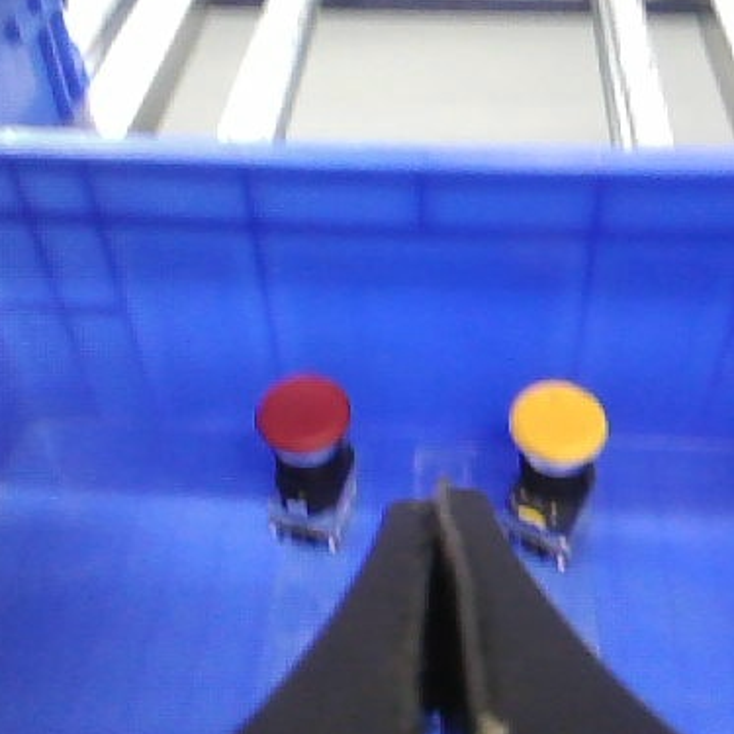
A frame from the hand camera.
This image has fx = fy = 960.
### The yellow button seen at [556, 423] is fixed in place; which horizontal direction should the red button seen at [304, 410] be shifted to reach it?
Right

### Does the red button seen at [304, 410] come in wider than 7 centimetres?
No

### For grasp planning: is the width of the yellow button seen at [556, 423] less than 2 centimetres?
No

